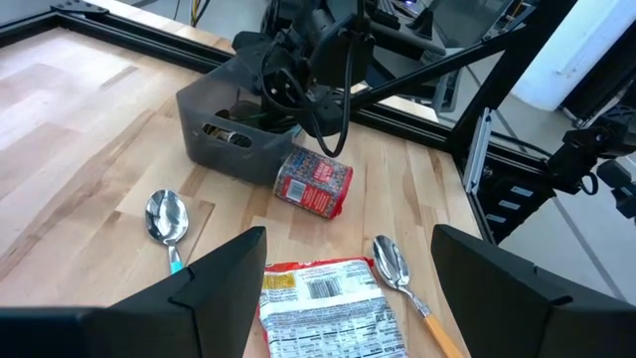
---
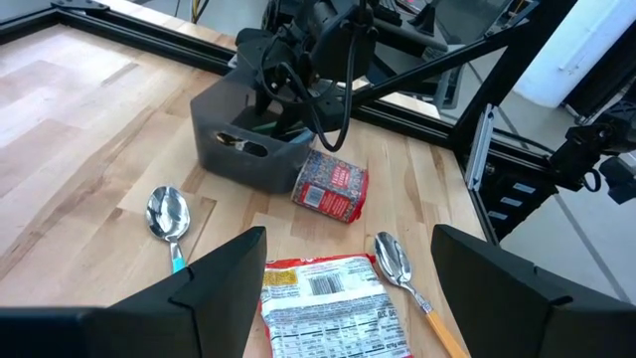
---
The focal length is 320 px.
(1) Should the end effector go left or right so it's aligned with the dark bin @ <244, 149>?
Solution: left
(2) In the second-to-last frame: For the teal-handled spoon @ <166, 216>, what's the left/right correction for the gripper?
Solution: left 161 millimetres
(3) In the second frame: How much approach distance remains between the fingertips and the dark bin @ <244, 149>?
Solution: ~252 millimetres
